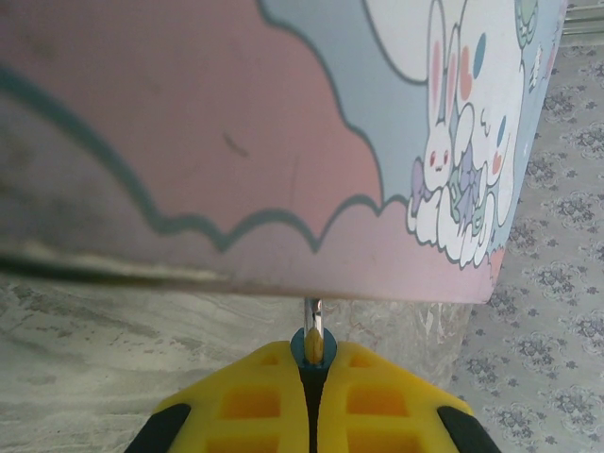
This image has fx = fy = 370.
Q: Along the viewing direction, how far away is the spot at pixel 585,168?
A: Around 58.3 cm.
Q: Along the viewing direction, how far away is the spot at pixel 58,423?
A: Around 9.9 cm.
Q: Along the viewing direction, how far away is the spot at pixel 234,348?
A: Around 15.0 cm.
